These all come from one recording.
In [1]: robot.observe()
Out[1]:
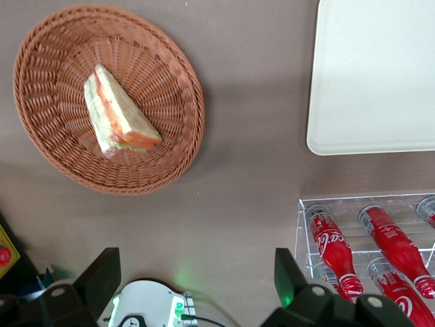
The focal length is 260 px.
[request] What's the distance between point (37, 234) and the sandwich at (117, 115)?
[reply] Around 439 mm.
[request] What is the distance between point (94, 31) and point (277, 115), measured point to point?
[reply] Around 309 mm.
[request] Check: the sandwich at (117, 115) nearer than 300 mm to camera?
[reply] No.
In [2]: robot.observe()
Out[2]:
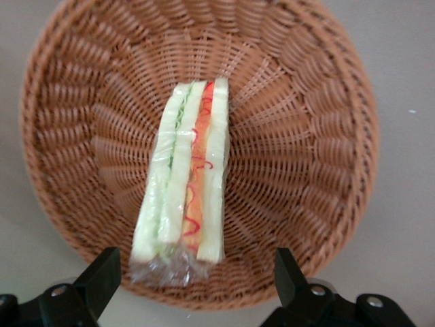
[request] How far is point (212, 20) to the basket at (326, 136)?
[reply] Around 133 mm.
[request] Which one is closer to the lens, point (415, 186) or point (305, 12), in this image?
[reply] Point (305, 12).
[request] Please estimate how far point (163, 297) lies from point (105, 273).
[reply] Around 145 mm.
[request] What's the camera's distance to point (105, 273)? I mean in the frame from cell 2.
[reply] Around 129 mm.
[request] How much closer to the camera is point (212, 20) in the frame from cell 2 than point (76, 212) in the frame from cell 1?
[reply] 359 mm.
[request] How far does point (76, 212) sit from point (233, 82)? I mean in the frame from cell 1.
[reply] Around 434 mm.
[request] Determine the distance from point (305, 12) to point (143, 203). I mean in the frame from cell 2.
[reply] Around 161 mm.
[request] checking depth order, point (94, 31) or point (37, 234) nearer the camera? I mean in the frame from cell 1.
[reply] Point (94, 31).
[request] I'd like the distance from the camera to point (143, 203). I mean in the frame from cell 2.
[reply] Around 163 mm.
